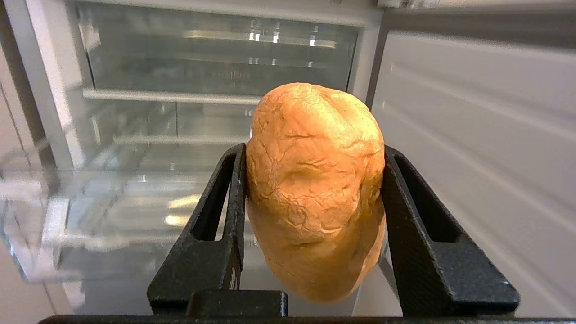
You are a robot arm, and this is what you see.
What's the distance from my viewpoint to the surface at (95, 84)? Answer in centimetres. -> Around 46.5 centimetres.
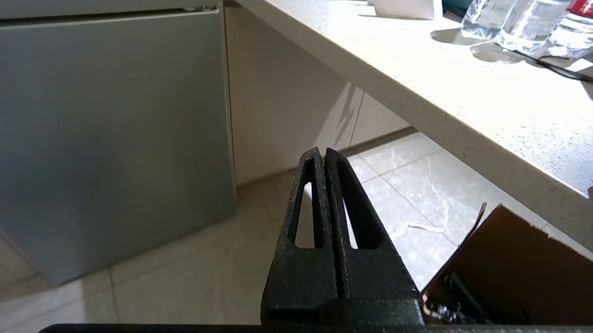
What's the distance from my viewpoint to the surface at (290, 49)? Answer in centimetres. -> Around 100.3 centimetres.
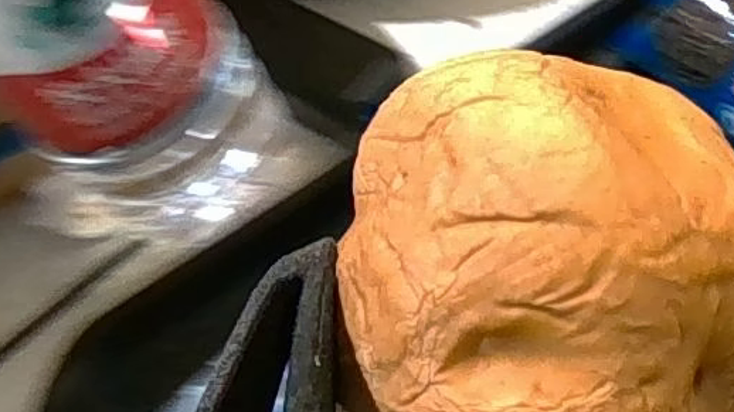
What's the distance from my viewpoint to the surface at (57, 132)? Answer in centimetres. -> Around 26.7 centimetres.
